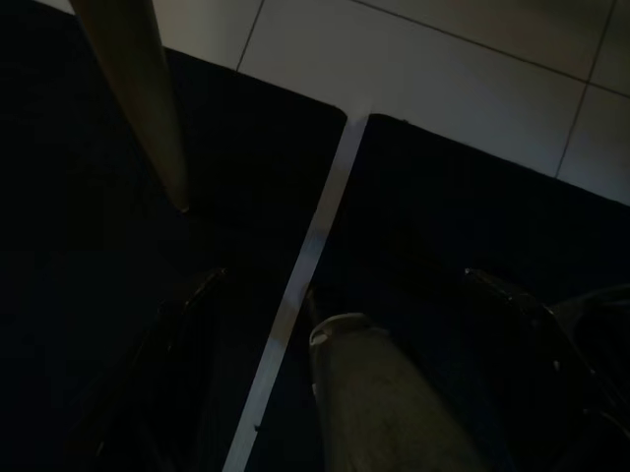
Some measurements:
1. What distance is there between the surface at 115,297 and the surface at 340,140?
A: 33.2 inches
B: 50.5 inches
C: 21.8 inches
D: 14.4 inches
D: 14.4 inches
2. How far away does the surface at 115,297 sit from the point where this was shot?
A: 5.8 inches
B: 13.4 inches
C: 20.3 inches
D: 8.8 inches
C: 20.3 inches
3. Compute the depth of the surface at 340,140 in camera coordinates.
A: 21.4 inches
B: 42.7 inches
A: 21.4 inches
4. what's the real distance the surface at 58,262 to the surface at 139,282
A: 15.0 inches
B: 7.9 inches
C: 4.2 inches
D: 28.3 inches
C: 4.2 inches
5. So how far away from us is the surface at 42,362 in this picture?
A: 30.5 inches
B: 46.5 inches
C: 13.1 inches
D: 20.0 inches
D: 20.0 inches
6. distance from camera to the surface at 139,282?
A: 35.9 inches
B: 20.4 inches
B: 20.4 inches
